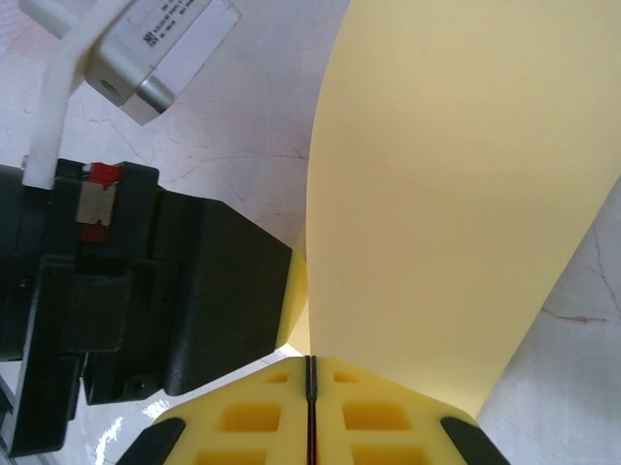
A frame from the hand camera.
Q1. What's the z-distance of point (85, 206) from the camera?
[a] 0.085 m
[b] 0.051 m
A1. a

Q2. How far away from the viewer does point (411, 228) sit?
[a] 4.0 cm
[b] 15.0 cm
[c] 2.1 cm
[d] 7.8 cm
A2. b

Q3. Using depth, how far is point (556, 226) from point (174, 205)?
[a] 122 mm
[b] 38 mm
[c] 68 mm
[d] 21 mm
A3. a

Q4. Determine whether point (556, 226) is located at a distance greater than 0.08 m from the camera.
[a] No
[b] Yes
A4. b

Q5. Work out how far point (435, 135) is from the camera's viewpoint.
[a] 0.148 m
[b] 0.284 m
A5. a

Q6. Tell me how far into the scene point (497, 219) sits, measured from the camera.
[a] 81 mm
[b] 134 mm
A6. b

